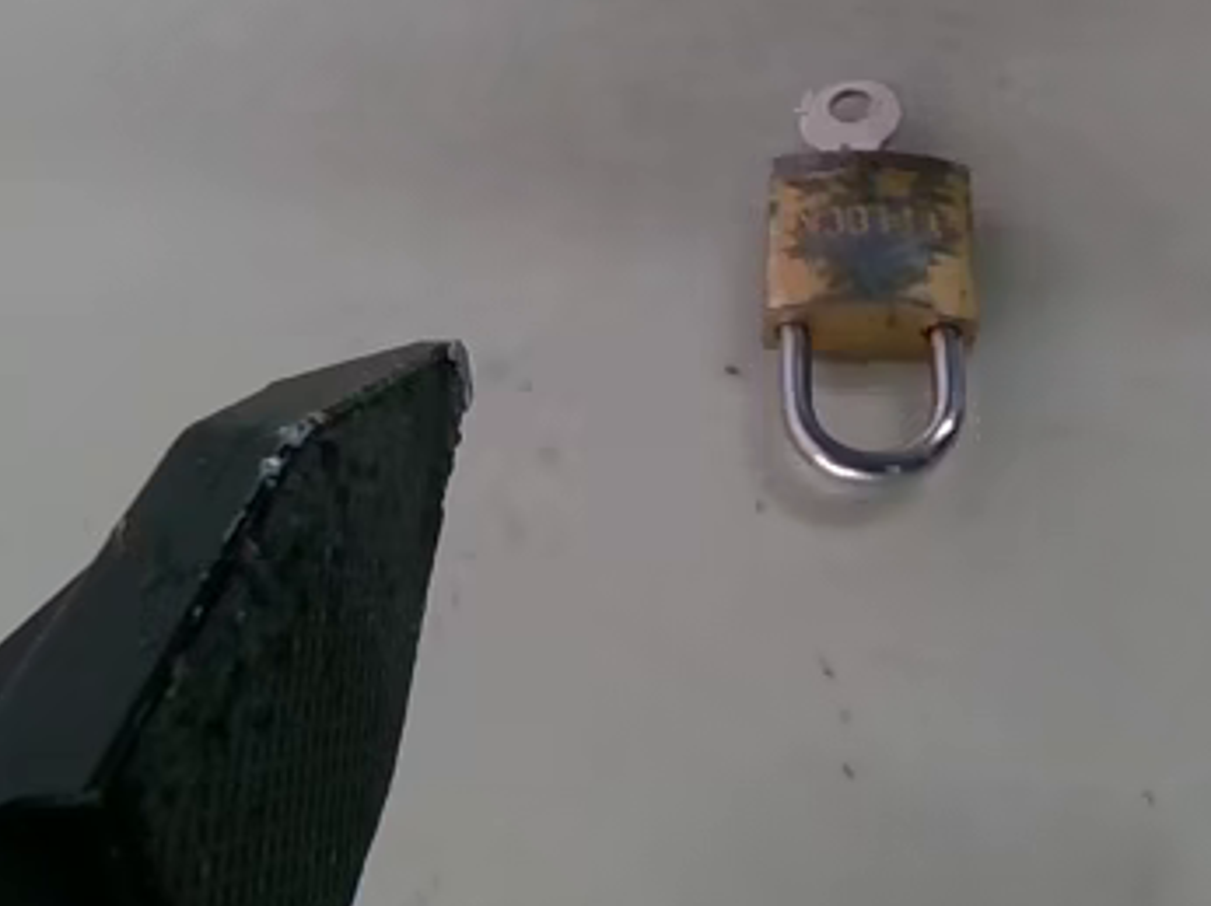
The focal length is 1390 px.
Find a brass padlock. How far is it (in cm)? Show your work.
Pixel: (869, 229)
Endpoints: (768, 281), (971, 281)
Span in the image = 971 - 768 = 203 px
Real span ≈ 2.3 cm
Depth = focal length * real span / span in the image = 1390 * 2.3 / 203 = 15.7 cm
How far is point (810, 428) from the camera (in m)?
0.150
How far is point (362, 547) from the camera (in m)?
0.081
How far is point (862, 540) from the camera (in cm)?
14.5
